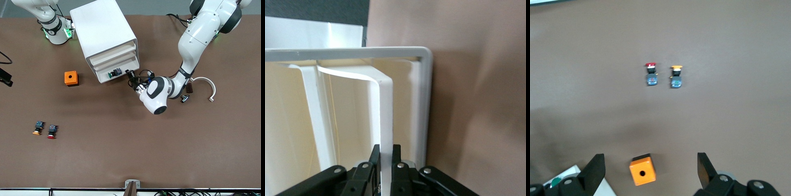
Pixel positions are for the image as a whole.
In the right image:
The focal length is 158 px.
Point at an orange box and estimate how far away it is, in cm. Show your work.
Location: (643, 169)
Edges: (631, 173), (653, 166)
Size in the image = sqrt((653 - 631)^2 + (173 - 166)^2) = 23 px
Real size ≈ 8.2 cm
Distance = focal length * real size / size in the image = 158 * 8.2 / 23 = 56.3 cm
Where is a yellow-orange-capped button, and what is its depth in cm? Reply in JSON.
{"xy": [676, 78], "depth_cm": 56.0}
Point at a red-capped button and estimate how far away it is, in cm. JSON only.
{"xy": [650, 75], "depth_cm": 55.3}
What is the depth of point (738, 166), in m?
0.619
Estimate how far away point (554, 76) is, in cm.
57.9
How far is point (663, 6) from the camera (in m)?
0.557
